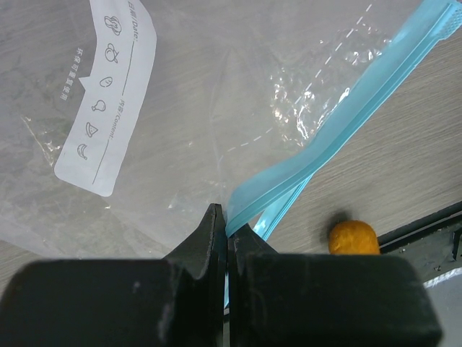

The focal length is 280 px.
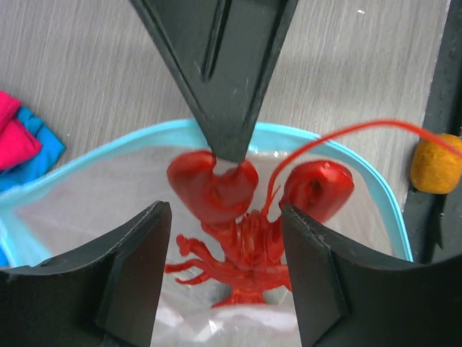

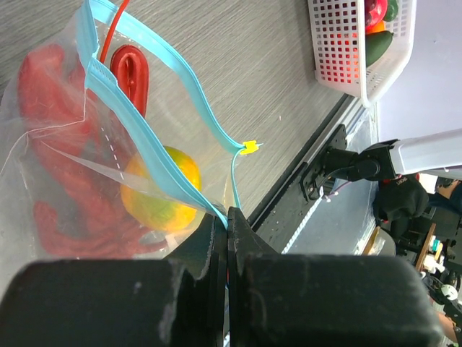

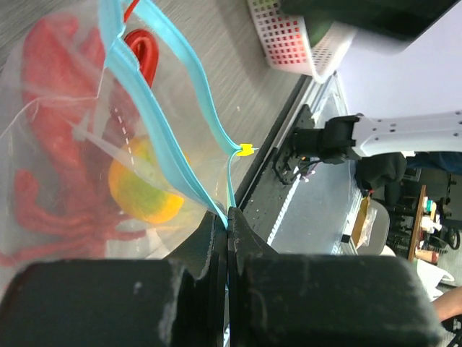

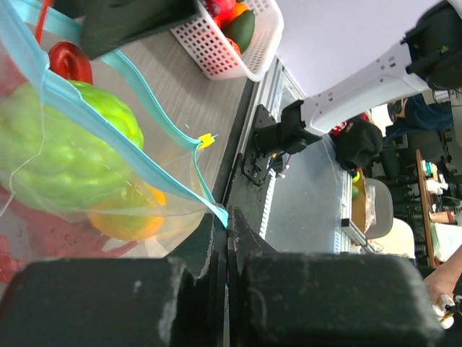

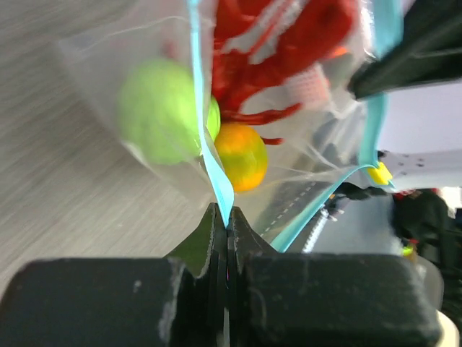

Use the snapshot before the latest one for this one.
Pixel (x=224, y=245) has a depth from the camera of 9.1cm.
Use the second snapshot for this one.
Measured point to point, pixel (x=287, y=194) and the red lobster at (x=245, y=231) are 6.8cm apart.
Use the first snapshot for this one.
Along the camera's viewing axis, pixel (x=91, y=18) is 20.1cm out.
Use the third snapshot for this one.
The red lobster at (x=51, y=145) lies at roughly 25.6cm from the camera.
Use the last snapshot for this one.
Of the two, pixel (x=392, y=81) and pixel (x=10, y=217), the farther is pixel (x=10, y=217).
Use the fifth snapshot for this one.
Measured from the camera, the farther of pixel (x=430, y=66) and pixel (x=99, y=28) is pixel (x=430, y=66).
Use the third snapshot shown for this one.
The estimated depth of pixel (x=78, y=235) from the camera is 28.2cm.
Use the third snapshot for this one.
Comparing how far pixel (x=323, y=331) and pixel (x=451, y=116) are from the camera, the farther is pixel (x=451, y=116).
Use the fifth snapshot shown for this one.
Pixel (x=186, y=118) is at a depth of 49.8cm.
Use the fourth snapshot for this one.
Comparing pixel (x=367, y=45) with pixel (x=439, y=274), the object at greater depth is pixel (x=439, y=274).
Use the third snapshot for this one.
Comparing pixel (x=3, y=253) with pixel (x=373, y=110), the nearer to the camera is pixel (x=3, y=253).
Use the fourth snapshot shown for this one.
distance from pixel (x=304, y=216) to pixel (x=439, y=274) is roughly 239.6cm
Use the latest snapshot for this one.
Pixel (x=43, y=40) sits 29.6cm from the camera.
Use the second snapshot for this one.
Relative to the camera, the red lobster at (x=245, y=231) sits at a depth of 20.4cm.
